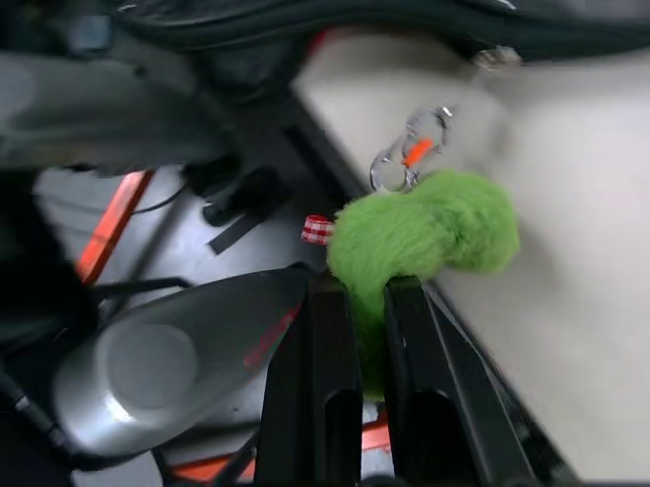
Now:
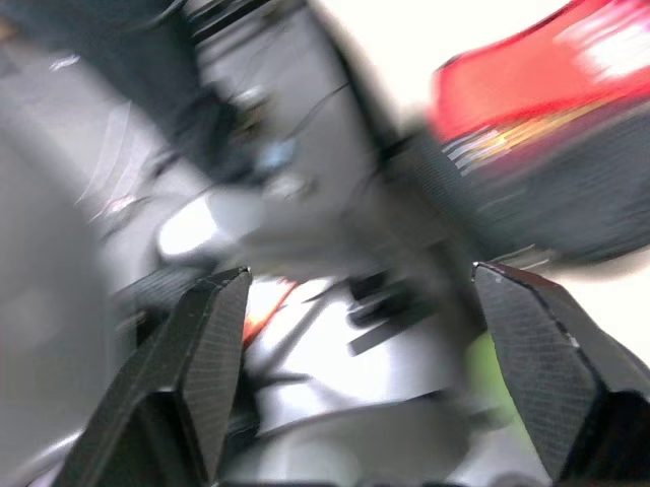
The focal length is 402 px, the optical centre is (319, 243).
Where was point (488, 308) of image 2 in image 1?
on the gripper
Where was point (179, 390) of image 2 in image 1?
on the gripper
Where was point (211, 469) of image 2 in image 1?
on the gripper
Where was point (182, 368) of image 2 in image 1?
on the gripper
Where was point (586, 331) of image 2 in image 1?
on the gripper
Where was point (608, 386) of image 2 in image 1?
on the gripper
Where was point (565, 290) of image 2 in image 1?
on the gripper
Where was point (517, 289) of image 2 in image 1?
on the gripper
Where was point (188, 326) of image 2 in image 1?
on the gripper
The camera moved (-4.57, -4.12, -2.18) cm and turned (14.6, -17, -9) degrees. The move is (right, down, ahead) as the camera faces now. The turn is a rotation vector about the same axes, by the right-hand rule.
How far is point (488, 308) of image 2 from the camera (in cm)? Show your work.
Same point in image 1: it moves with the camera, so can't triangulate
Depth by eye ≈ 9.9 cm
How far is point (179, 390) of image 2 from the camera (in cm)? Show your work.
Same point in image 1: it moves with the camera, so can't triangulate
Depth by eye ≈ 6.2 cm
